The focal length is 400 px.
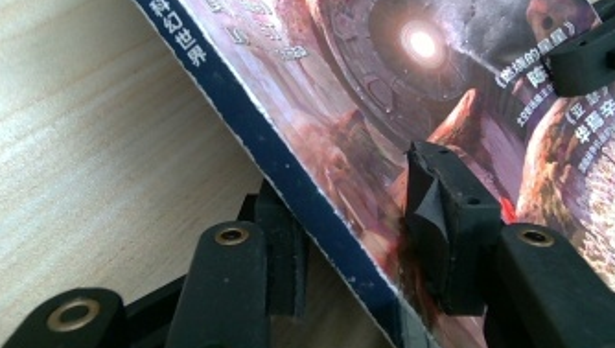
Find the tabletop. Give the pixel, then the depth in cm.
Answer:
(48, 118), 10.2 cm

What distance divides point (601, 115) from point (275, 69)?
0.15 m

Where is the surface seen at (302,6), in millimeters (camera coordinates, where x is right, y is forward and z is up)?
(-1, 124, 53)

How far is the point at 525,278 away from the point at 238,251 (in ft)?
0.15

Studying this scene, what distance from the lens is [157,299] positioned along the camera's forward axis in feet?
0.22

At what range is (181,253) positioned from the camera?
0.10 metres

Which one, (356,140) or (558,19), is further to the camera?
(558,19)

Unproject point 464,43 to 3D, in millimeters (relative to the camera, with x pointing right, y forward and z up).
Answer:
(64, 156, 53)

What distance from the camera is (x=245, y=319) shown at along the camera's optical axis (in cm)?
5.4

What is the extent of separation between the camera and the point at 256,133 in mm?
71

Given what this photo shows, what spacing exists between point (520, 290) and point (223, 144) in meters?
0.08

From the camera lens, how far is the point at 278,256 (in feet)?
0.26

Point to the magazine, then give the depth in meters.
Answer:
(453, 91), 0.142 meters

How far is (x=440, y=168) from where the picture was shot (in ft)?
0.29

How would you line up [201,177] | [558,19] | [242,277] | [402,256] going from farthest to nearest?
[558,19] > [201,177] > [402,256] > [242,277]

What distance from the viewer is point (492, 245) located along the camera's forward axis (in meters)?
0.07

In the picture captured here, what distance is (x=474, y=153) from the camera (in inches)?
5.47

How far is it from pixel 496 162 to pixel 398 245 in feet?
0.25
